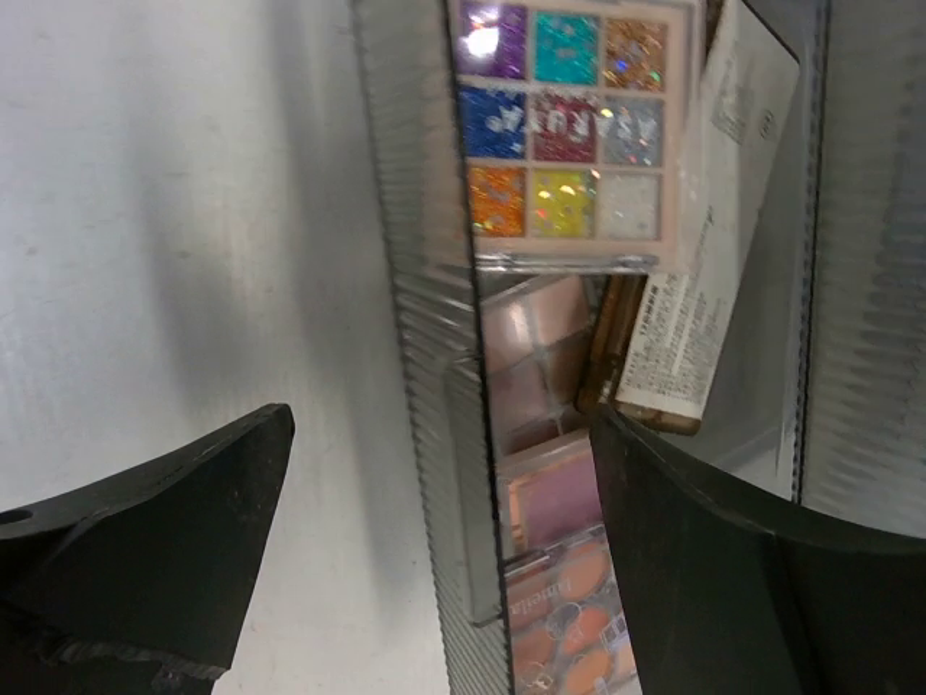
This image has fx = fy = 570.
> Straight-line distance, gripper fingertips to the colourful eyeshadow palette at (576,87)? Answer in inches.
3.6 inches
